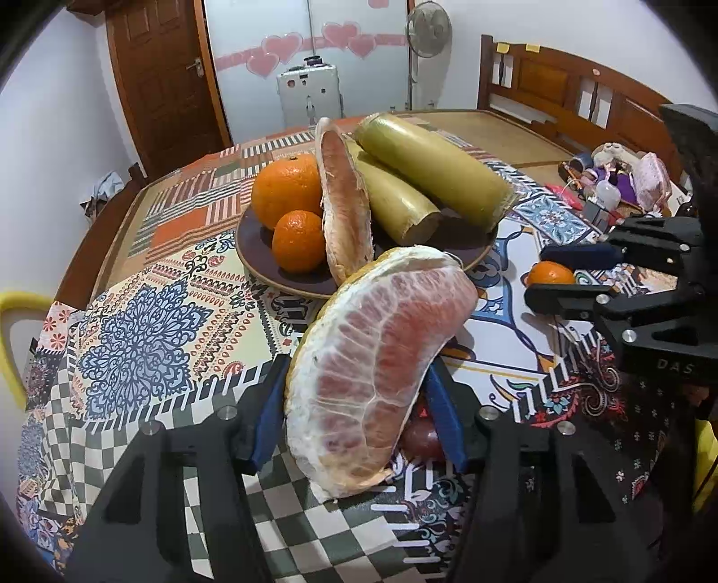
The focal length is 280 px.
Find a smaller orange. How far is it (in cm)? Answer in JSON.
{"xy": [298, 242], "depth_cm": 14.4}
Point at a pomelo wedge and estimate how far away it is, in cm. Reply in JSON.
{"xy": [372, 341], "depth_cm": 10.1}
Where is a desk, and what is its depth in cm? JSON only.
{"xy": [135, 341], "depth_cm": 15.6}
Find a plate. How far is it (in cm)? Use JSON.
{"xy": [270, 277], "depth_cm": 15.1}
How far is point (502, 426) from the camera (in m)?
0.066
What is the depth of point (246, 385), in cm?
13.2
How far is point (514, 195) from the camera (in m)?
0.138
